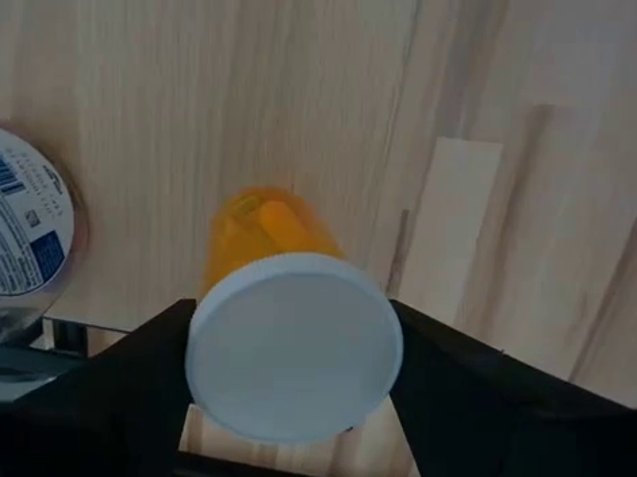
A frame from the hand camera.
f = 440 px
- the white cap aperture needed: 44 mm
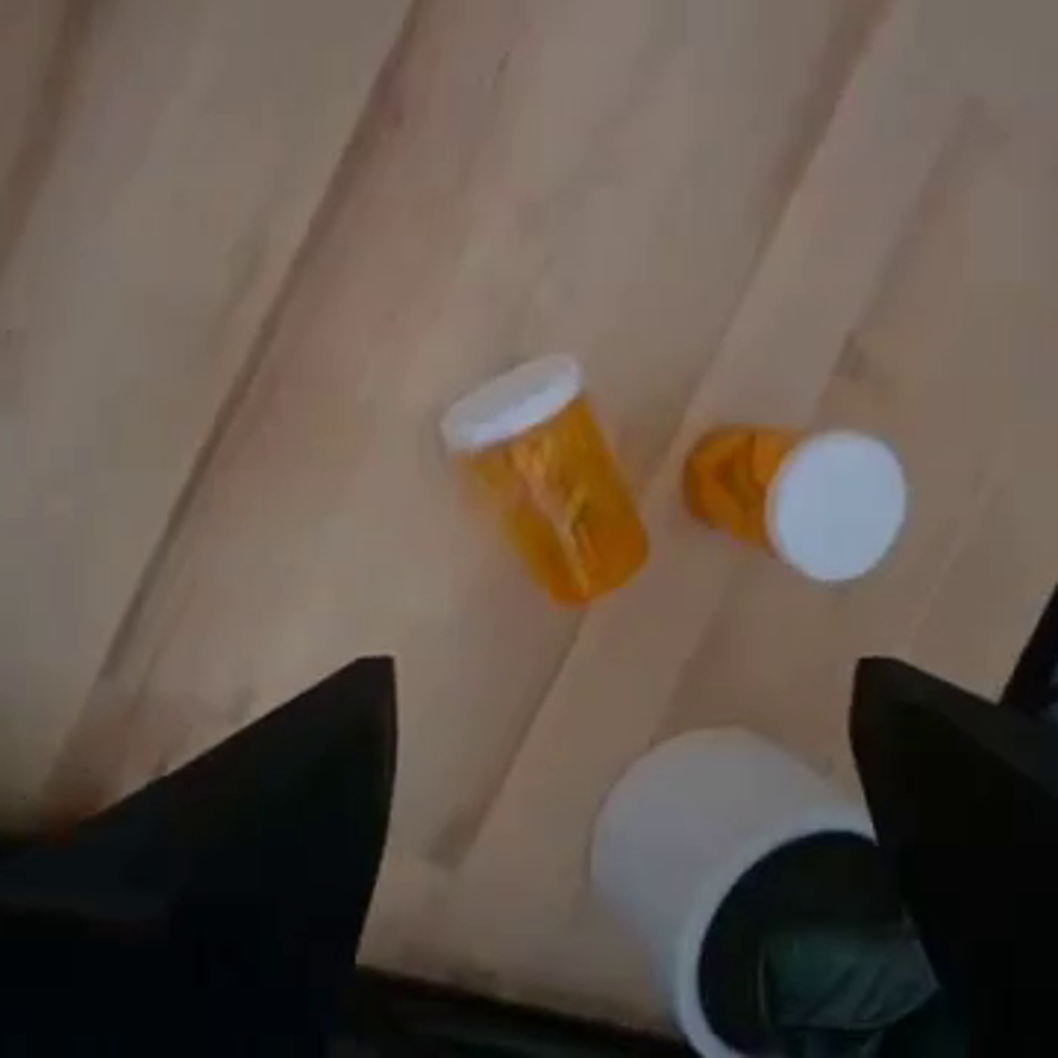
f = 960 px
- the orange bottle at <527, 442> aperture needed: 39 mm
